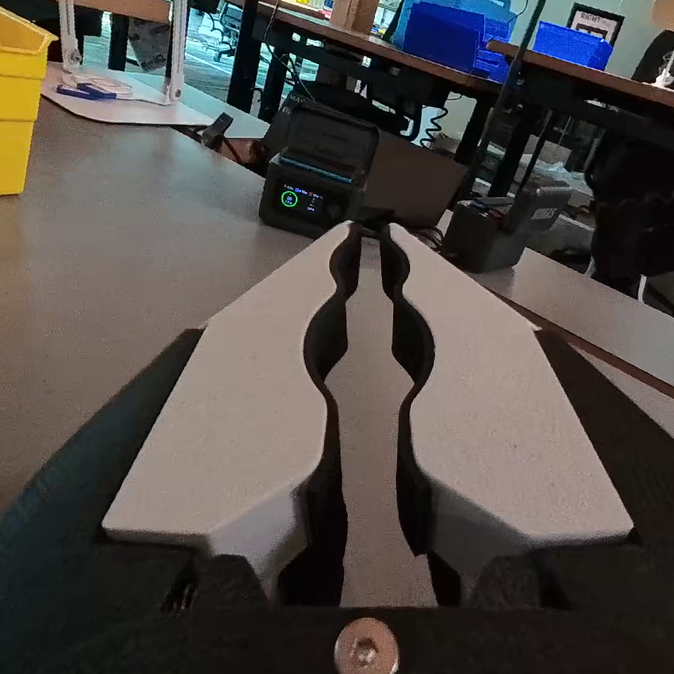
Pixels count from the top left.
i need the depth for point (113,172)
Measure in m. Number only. 0.435
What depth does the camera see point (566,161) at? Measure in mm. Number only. 3987
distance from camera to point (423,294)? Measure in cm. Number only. 10.4
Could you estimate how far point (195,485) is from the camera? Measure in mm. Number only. 74
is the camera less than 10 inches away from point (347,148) no
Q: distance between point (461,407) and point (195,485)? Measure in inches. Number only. 1.5
